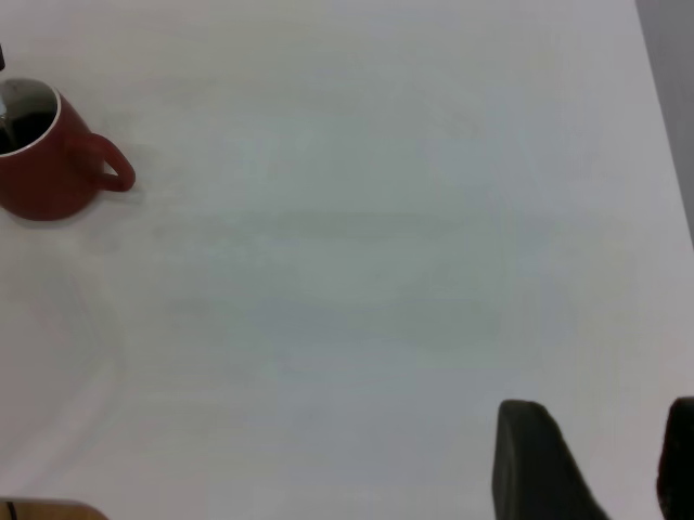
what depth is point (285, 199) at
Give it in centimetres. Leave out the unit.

57.1

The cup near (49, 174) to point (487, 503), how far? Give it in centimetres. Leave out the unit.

40.5

